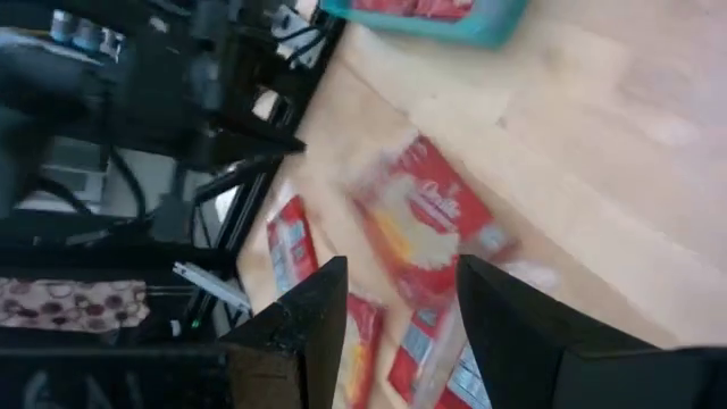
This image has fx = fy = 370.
[request] Find how much the teal basket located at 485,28 is above or below the end effector axis, per the wrist camera. Use centimetres. No need to be exact. Return JSON. Use signs: + is down.
[reply] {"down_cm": -9}
[request] Left or right: which way must the jaws travel to line up with the popcorn bag located at 427,222? Return JSON.
[reply] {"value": "right"}
[request] How far must the arm move sideways so the gripper is aligned with the teal basket in centimetres? No need to be exact. Return JSON. Positive means right.
[reply] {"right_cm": 9}
[request] How much more forward travel do the fingers need to be level with the teal basket in centimetres? No need to be exact. Return JSON.
[reply] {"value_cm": 25}
[request] How far must I push the gripper forward so the fingertips line up with the popcorn bag located at 427,222 in centimetres? No need to be exact. Return JSON.
[reply] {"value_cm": 24}
